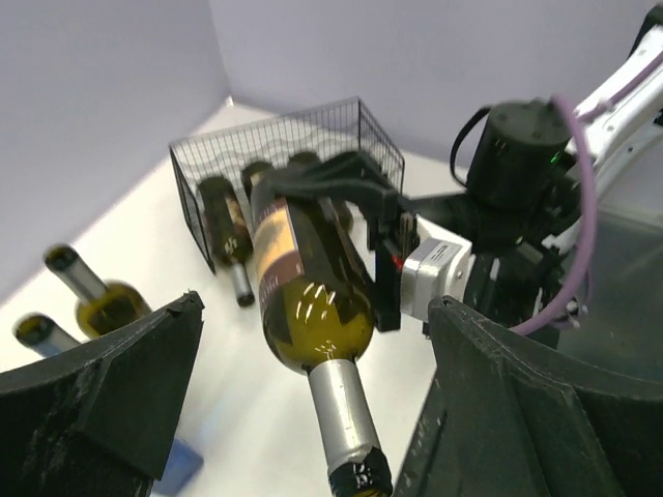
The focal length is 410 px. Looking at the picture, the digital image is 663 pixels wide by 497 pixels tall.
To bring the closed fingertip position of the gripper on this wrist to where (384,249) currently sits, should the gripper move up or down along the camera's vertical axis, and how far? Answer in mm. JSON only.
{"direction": "up", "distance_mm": 22}

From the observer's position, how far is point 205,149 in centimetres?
93.0

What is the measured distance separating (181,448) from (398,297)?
0.353m

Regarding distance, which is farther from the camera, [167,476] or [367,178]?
[167,476]

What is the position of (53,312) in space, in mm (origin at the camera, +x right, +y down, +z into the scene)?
(-478, 100, 683)

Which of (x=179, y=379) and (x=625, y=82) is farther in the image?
(x=625, y=82)

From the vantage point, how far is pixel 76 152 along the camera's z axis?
28.49 inches

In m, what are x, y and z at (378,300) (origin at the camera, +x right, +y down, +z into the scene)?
(0.036, 0.039, 0.332)

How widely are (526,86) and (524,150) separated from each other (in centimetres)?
55.3

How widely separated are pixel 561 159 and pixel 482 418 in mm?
315

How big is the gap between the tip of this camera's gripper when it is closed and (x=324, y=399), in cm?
9.5

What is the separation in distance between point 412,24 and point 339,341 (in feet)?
2.287

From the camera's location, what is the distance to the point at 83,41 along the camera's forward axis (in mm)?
666

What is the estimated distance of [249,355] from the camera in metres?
0.633

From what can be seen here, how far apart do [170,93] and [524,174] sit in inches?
32.21

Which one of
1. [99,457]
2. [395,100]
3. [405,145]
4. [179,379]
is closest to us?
[99,457]

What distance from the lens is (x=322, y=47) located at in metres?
0.848

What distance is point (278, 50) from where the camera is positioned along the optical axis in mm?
901

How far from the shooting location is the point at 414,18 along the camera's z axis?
0.728 metres

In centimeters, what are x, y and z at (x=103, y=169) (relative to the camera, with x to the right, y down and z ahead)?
(-45.3, -16.5, 78.7)

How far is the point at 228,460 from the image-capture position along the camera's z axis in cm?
54.4

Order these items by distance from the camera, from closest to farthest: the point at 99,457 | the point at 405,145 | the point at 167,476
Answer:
the point at 99,457
the point at 167,476
the point at 405,145

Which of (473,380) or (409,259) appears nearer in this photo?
(473,380)

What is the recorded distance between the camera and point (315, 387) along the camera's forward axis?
0.231m

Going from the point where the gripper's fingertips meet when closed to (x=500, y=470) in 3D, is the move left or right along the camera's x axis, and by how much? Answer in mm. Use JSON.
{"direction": "right", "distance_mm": 44}

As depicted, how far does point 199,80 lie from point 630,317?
989 millimetres

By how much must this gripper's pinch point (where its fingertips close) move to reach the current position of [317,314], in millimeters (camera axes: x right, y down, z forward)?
(-4, 18, 98)
